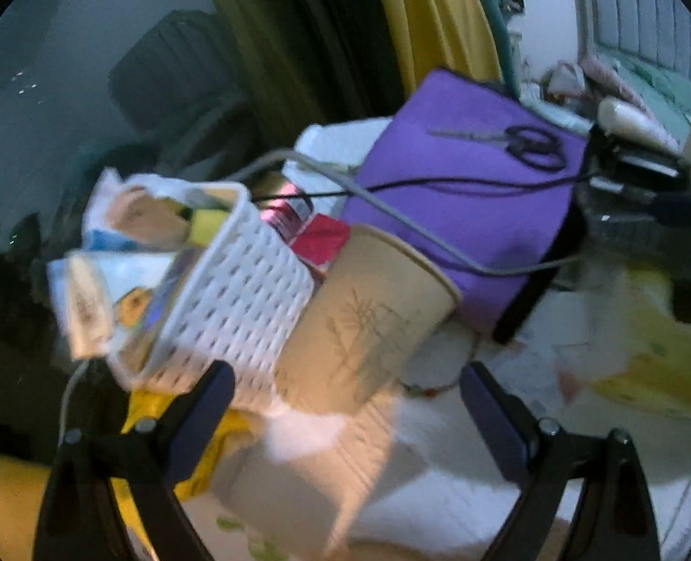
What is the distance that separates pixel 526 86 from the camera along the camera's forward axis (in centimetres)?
122.0

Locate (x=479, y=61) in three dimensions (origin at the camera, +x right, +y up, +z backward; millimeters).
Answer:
(359, 589, -559)

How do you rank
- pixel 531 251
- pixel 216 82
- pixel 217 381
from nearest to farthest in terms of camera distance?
pixel 217 381 → pixel 531 251 → pixel 216 82

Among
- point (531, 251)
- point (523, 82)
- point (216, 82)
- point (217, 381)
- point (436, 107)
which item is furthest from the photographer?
point (523, 82)

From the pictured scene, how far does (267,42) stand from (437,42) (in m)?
0.42

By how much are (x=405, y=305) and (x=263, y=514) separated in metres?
0.17

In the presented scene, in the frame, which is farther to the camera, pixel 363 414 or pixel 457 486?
pixel 363 414

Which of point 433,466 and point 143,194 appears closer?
point 143,194

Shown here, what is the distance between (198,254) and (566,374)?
0.667 feet

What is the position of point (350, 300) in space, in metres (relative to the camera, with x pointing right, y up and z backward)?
(0.002, -0.009, -0.131)

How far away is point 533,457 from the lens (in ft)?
0.19

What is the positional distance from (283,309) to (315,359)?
39mm

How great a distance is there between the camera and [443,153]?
0.19 meters

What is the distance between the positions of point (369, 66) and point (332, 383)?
0.77 meters

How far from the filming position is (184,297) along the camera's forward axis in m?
0.10

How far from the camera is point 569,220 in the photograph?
0.15 m

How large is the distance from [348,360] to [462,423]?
8.0 cm

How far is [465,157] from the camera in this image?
0.617 ft

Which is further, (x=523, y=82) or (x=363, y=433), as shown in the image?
(x=523, y=82)

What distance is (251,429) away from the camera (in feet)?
0.54

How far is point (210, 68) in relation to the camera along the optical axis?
42.2 cm

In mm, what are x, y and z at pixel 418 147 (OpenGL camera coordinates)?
(56, 101, -201)

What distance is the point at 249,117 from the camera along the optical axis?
21.28 inches
